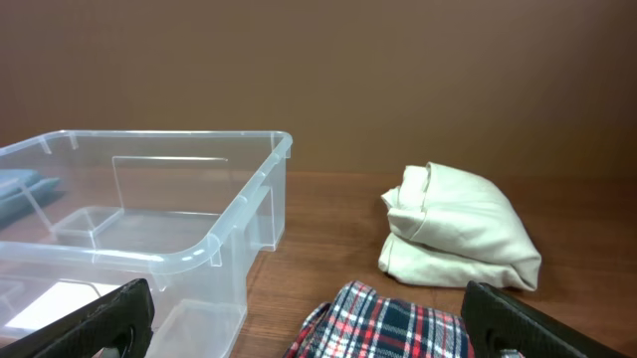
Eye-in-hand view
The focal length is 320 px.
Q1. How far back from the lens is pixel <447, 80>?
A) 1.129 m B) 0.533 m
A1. B

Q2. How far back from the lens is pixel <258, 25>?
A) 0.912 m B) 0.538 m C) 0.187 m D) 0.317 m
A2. B

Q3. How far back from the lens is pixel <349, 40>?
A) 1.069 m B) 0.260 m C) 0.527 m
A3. C

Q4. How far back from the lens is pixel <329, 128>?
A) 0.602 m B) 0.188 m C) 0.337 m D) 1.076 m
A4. A

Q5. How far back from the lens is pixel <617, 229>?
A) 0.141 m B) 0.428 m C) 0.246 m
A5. B

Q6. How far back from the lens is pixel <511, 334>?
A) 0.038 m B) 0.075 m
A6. B

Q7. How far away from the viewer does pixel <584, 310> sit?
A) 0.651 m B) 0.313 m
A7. B

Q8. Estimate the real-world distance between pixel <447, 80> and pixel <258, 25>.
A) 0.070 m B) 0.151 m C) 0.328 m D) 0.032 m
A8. C

